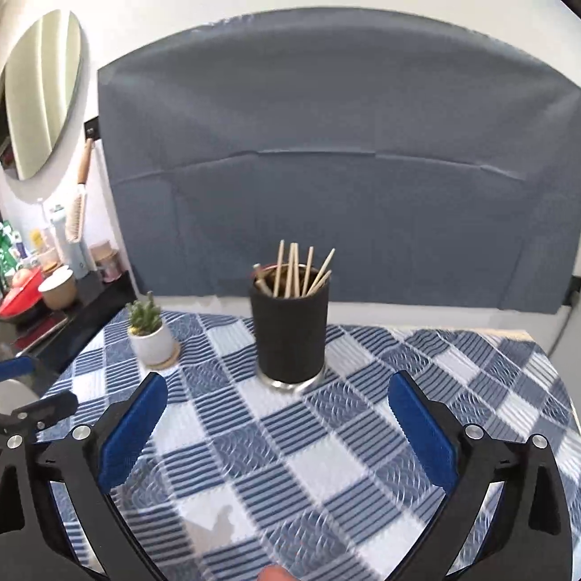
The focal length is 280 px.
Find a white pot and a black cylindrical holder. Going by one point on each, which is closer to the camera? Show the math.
White pot: at (154, 347), depth ≈ 42.4 cm
Black cylindrical holder: at (291, 327), depth ≈ 34.0 cm
Depths: 34.0 < 42.4
Closer to the camera: black cylindrical holder
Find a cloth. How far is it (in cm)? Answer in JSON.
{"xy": [246, 477], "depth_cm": 28.0}
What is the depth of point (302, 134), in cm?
41.2
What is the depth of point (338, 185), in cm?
44.7
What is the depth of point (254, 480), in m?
0.276
